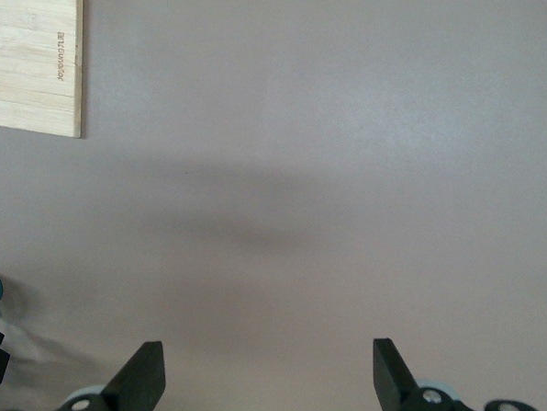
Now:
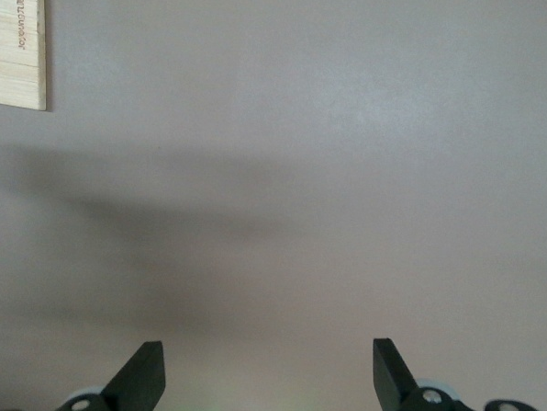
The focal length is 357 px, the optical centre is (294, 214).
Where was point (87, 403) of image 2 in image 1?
on the gripper
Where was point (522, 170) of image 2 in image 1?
out of view
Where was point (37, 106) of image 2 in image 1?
[72, 133]
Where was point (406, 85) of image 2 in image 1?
[438, 107]
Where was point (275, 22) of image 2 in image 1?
[303, 47]
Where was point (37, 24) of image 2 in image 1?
[75, 57]
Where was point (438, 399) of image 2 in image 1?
on the gripper
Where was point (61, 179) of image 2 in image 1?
[92, 204]
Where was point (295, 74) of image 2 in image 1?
[323, 98]
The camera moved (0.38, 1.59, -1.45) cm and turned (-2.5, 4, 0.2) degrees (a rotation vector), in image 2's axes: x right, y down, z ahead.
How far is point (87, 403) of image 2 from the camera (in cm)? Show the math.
Match in image 1: it moves with the camera, so can't triangulate
Depth by eye ≈ 10.4 cm
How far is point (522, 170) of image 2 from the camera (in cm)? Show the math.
Match in image 1: out of view, so can't triangulate
Depth by eye ≈ 56.0 cm
